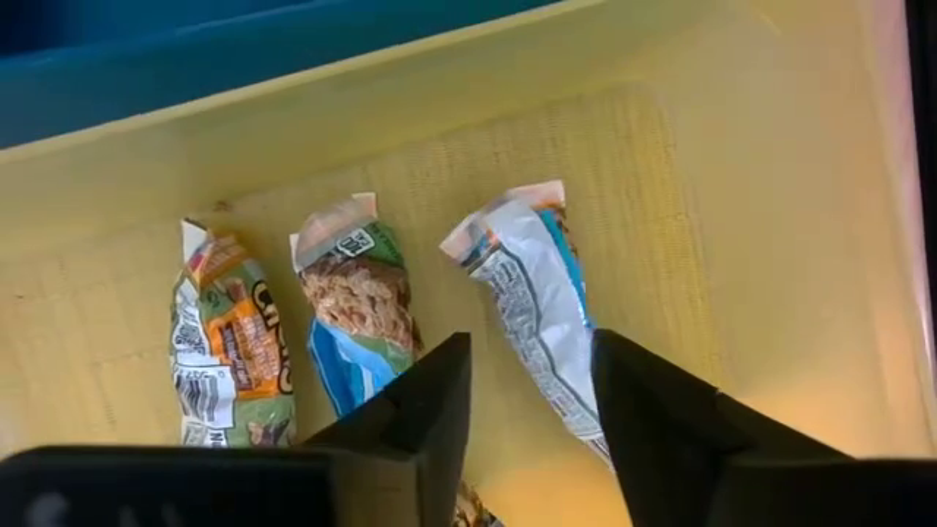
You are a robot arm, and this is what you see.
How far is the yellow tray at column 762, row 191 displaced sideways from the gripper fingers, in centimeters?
10.8 cm right

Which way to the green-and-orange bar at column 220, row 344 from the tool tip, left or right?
Left

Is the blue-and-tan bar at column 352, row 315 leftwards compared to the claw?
Yes

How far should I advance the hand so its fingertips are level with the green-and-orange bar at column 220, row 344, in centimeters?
2.4 cm

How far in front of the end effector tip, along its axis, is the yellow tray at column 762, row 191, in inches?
3.7 in

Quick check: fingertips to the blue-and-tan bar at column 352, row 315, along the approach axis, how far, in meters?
0.032 m

